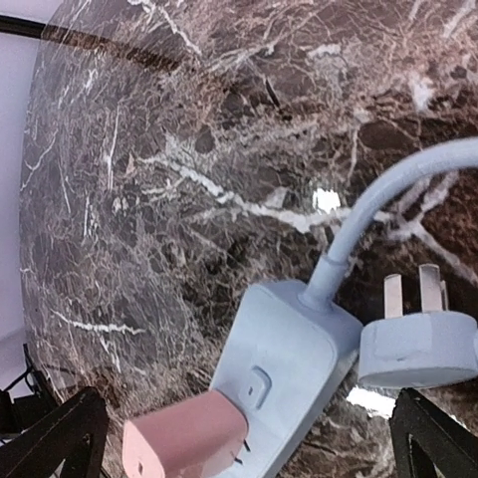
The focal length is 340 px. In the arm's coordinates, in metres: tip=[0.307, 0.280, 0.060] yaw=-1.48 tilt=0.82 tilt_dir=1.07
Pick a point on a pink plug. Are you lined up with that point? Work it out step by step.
Pink plug: at (191, 438)
Going straight down, the gripper lands at: (293, 389)
Gap right in the image: about -0.025 m
Gap up in the image: about -0.020 m
Image right, in the arm's axes = (cos(yaw), sin(yaw)) = (cos(-1.48), sin(-1.48)) = (0.091, -0.996)
Image up, in the arm's axes = (-sin(yaw), cos(yaw)) = (0.996, 0.091)
Move = gap right * image right + gap up * image up = -0.025 * (0.091, -0.996) + (-0.020) * (0.996, 0.091) = (-0.022, 0.023) m
Goal = tip + move = (0.307, 0.280) + (-0.022, 0.023) = (0.285, 0.303) m
Length of the move = sqrt((-0.022)^2 + 0.023^2) = 0.032 m
Lined up (within 0.02 m)? 0.032 >= 0.02, so no
